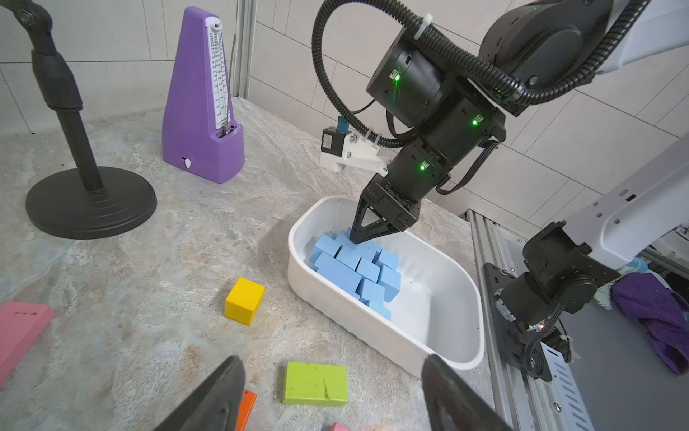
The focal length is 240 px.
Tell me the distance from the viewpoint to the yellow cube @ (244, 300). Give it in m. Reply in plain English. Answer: The distance from the camera to the yellow cube @ (244, 300) is 0.237 m.
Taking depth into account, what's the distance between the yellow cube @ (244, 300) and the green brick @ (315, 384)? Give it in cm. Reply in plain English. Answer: The real-world distance between the yellow cube @ (244, 300) and the green brick @ (315, 384) is approximately 9.9 cm.
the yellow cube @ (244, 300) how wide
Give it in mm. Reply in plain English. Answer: The yellow cube @ (244, 300) is roughly 32 mm across.
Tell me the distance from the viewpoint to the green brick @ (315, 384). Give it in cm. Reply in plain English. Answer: The estimated depth of the green brick @ (315, 384) from the camera is 21.9 cm.
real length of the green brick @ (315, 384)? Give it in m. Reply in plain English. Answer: Judging from the image, the green brick @ (315, 384) is about 0.060 m long.
